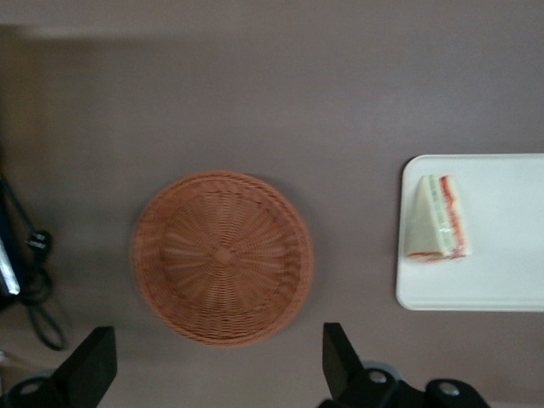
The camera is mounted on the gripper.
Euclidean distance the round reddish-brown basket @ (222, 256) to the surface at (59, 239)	30.3 cm.
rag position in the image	No rag visible.
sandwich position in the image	(438, 220)
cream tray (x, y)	(510, 278)
